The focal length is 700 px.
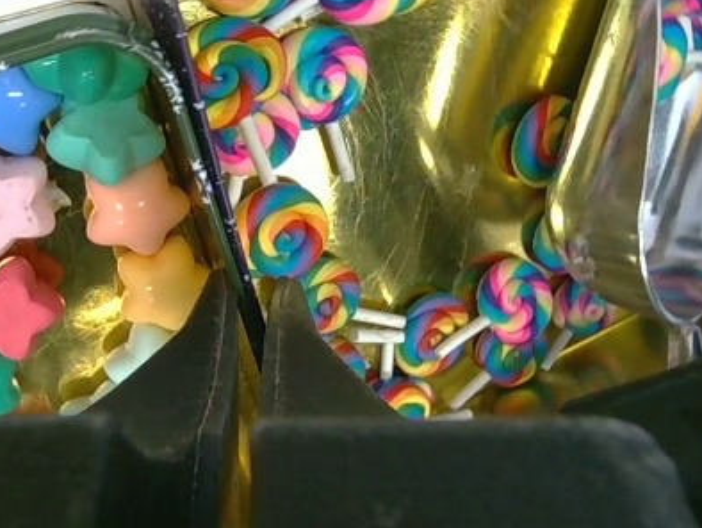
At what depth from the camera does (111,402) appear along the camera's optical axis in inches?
3.33

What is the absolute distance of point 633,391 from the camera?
0.615 ft

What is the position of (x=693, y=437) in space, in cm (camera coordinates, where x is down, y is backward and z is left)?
(4.1, -17.6, -8.2)

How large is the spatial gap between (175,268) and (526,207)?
11.2cm

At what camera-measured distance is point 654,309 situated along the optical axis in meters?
0.194

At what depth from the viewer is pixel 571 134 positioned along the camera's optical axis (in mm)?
191

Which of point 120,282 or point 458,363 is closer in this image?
point 120,282

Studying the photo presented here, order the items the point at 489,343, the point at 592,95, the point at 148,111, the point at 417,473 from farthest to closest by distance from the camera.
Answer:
the point at 489,343, the point at 592,95, the point at 148,111, the point at 417,473

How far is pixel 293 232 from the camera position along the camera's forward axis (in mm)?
169

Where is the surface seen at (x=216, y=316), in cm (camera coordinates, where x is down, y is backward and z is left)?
(0.9, -11.8, 2.3)

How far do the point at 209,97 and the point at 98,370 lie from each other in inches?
2.90

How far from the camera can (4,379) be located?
0.499 ft

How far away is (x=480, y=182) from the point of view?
203mm

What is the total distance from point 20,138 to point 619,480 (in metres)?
0.128

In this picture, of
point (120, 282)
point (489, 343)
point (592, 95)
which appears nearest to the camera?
point (120, 282)

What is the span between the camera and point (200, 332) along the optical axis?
0.110 meters

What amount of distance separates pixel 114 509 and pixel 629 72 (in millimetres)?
174

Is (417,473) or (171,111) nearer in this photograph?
(417,473)

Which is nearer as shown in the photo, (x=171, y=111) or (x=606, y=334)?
(x=171, y=111)

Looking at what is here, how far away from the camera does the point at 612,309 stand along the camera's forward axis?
236 millimetres

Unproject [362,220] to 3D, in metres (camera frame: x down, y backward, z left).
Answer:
(-0.012, -0.193, -0.003)

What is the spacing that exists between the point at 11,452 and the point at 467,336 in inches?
7.51
